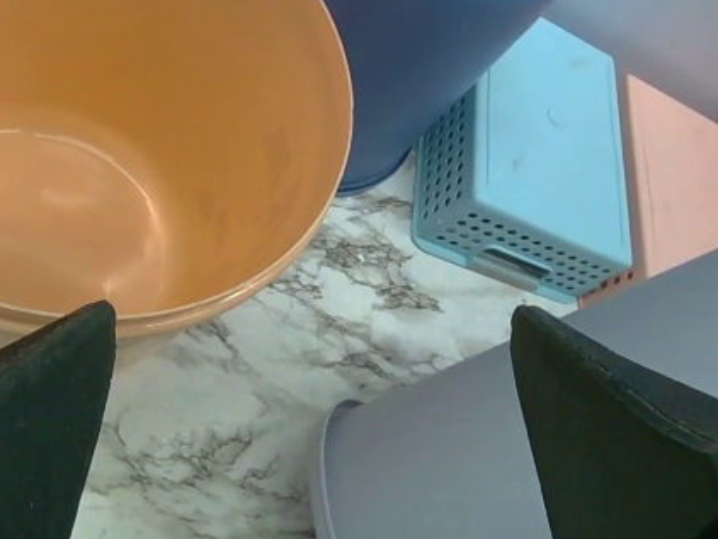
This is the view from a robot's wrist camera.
Q1. So how far is pixel (388, 147) from the upright orange bucket located at (48, 75)? Give it in meters. Roughly is fine. Reply in plain English.
A1. The distance separating pixel (388, 147) and the upright orange bucket located at (48, 75) is roughly 0.27 m.

Q2. How far away from the viewer does pixel (640, 378) sit? Give it in meters. Roughly is fine. Reply in plain English.
A2. Relative to the camera, pixel (640, 378) sits at a depth of 0.10 m.

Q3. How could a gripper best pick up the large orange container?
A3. Pinch its rim with one finger inside and one outside, then lift gently.

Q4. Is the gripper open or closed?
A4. Open

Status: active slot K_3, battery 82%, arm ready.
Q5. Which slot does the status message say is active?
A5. The active slot is K_3.

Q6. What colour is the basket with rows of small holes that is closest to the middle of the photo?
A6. Light blue

Q7. How far does pixel (533, 75) lie from the point of view of this shot? Give it in meters. Roughly is fine. Reply in plain English.
A7. Relative to the camera, pixel (533, 75) sits at a depth of 0.66 m.

Q8. What's the depth of the upright orange bucket located at (48, 75) in this frame? Give it in meters. Roughly is fine. Reply in plain English.
A8. The estimated depth of the upright orange bucket located at (48, 75) from the camera is 0.43 m.

